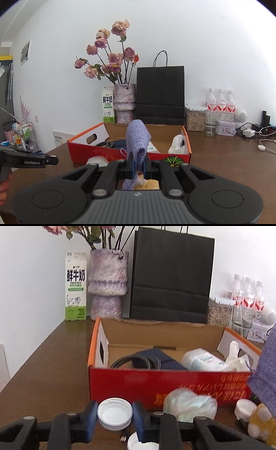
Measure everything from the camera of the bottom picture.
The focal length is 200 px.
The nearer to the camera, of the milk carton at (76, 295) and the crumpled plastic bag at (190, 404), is the crumpled plastic bag.
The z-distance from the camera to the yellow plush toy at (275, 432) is 18.5 centimeters.
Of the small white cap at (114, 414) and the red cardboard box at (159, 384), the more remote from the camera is the red cardboard box.
